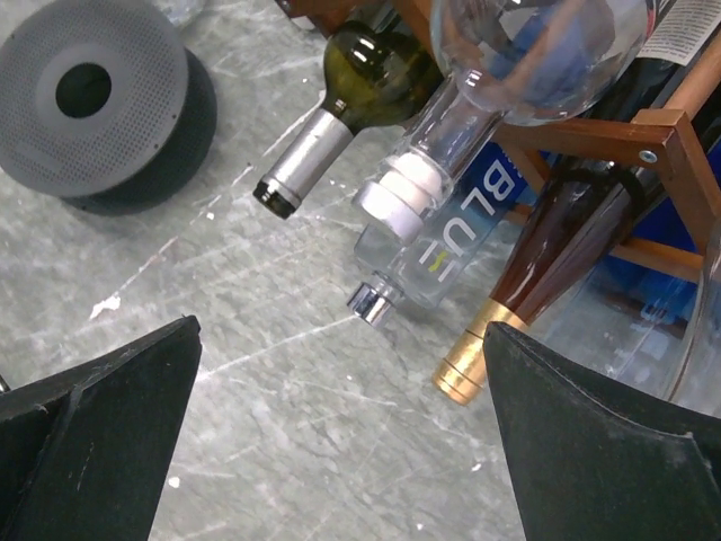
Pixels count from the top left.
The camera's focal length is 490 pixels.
To be level with the green bottle, the gripper must still advance 19cm.
The lateral correction needed for the wine rack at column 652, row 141 is to the right.
The lateral correction needed for the green bottle is to the right.
The distance from the camera to the wine rack comes out to 20cm.
